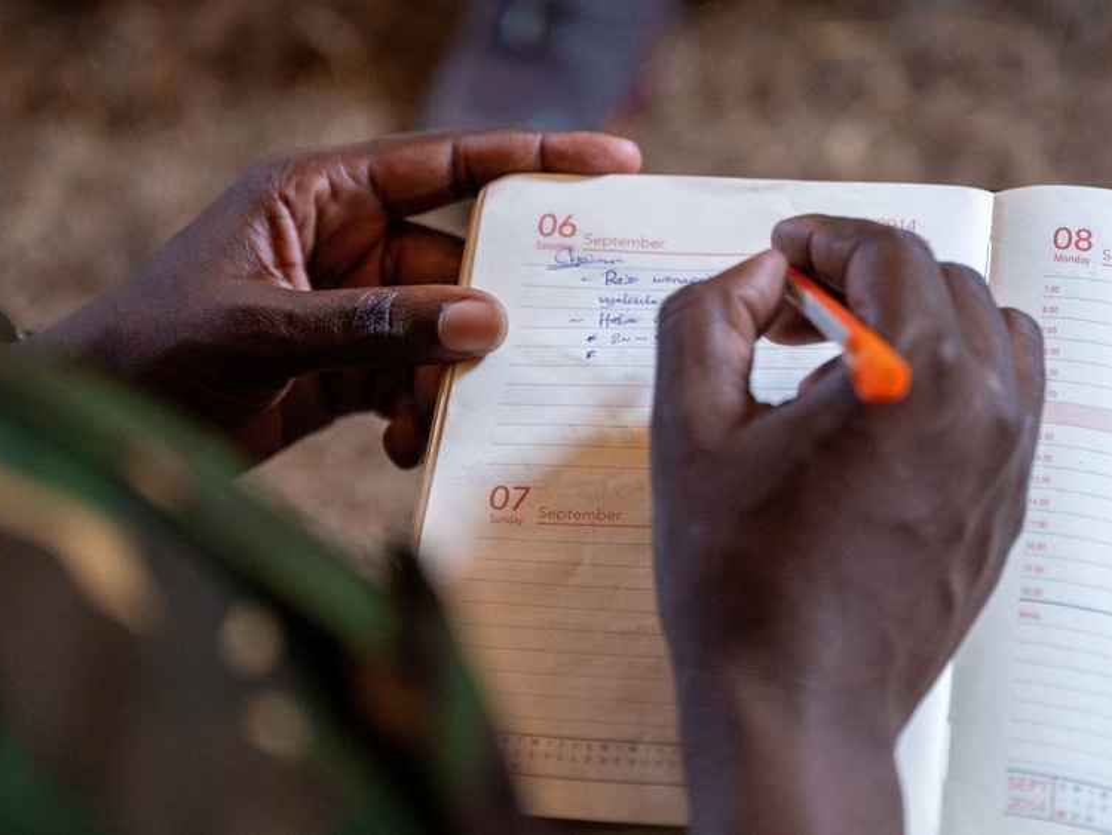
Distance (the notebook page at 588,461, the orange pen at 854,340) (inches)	4.7
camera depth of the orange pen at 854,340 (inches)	14.9
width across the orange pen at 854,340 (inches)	0.3
